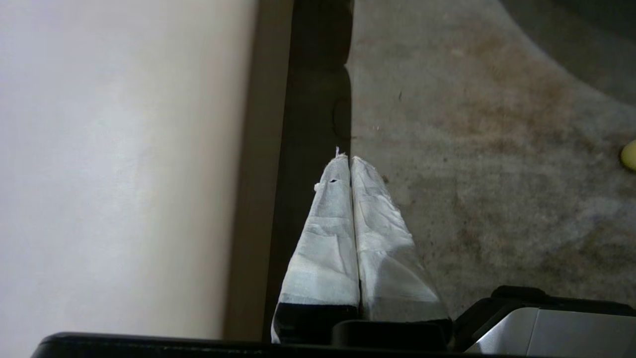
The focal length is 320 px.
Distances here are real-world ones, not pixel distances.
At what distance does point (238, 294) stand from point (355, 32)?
676mm

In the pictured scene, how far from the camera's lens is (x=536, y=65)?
0.716 meters

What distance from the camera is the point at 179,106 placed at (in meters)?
0.246

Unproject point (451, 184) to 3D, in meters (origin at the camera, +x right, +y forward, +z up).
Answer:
(0.281, 0.672, 0.003)

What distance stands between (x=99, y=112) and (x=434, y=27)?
733mm

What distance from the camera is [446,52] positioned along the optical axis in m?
0.728

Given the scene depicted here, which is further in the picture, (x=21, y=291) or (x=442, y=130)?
(x=442, y=130)

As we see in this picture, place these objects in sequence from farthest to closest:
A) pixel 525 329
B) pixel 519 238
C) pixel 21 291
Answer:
1. pixel 519 238
2. pixel 525 329
3. pixel 21 291

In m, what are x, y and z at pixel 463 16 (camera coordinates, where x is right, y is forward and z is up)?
(0.340, 0.745, 0.396)

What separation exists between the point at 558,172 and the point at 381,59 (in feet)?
1.466

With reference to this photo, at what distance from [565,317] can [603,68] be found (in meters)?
0.631

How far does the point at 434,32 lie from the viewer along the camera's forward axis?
29.09 inches

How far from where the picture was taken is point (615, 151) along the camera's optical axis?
675 millimetres

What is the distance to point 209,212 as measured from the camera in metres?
0.237

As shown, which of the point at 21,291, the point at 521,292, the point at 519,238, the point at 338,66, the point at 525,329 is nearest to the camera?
the point at 21,291

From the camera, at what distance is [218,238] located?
23.7 cm

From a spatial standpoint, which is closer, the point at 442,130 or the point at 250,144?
the point at 250,144

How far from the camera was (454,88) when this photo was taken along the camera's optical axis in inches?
28.04

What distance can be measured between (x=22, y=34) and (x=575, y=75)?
36.79 inches

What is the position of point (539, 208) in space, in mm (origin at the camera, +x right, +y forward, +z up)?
(456, 658, -46)

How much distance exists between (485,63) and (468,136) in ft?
0.598

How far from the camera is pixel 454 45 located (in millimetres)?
732

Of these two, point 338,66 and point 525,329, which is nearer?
point 525,329
